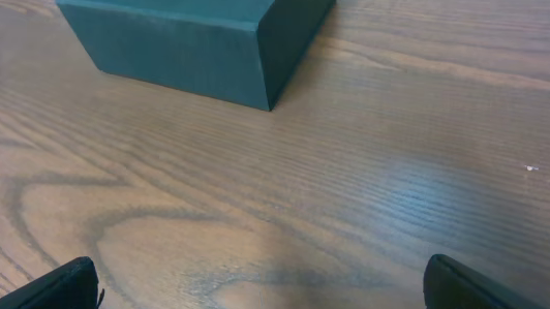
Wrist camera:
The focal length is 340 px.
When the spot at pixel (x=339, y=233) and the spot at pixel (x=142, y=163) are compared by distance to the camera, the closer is the spot at pixel (x=339, y=233).
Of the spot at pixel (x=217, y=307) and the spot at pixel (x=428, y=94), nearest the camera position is the spot at pixel (x=217, y=307).
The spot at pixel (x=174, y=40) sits 26.4 centimetres from the camera.
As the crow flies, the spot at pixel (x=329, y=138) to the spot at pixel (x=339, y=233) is 7.6 centimetres.
